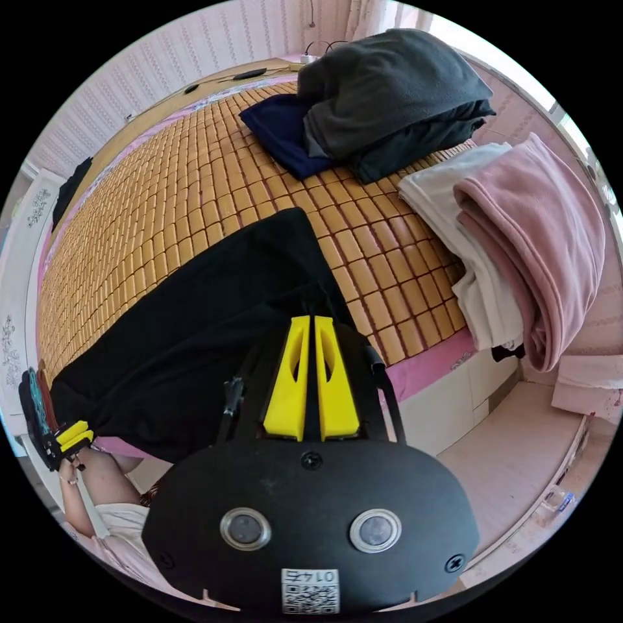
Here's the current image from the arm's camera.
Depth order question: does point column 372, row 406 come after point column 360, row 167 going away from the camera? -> no
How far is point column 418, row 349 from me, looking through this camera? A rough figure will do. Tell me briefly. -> Roughly 0.23 meters.
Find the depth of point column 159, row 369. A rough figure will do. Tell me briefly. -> About 0.22 meters from the camera.
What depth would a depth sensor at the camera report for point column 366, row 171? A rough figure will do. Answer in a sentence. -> Point column 366, row 171 sits about 0.24 meters away.
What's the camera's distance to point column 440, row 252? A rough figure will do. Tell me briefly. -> Roughly 0.24 meters from the viewpoint.
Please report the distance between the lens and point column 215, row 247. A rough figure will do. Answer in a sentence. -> It's about 0.24 meters away.
